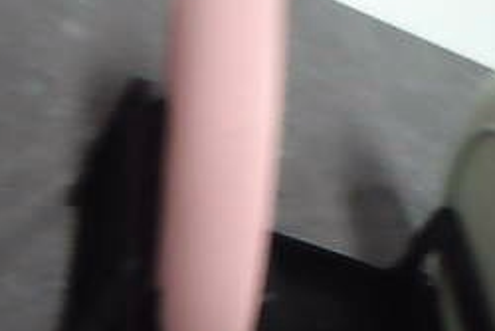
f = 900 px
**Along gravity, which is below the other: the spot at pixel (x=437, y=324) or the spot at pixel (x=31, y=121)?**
Of the spot at pixel (x=437, y=324) and the spot at pixel (x=31, y=121), the spot at pixel (x=31, y=121) is lower.

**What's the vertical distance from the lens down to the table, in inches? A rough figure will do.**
The lens's height over the table is 12 inches.

